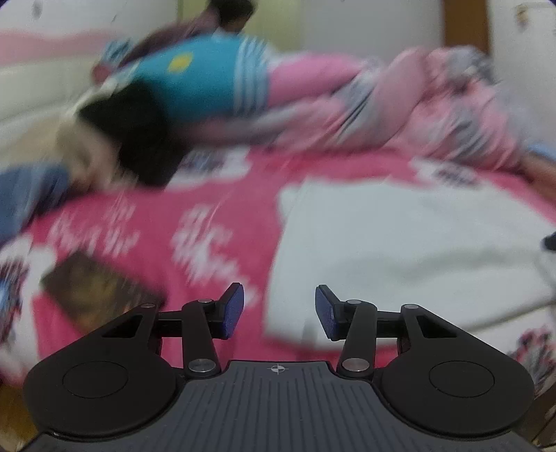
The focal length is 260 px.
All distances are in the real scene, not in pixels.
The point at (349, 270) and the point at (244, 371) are 167 millimeters apart.
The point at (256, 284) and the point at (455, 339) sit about 175 millimeters from each other.
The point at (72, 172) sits 367 millimeters from the camera.
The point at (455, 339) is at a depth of 64 millimeters.
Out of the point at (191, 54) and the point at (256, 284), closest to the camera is the point at (256, 284).
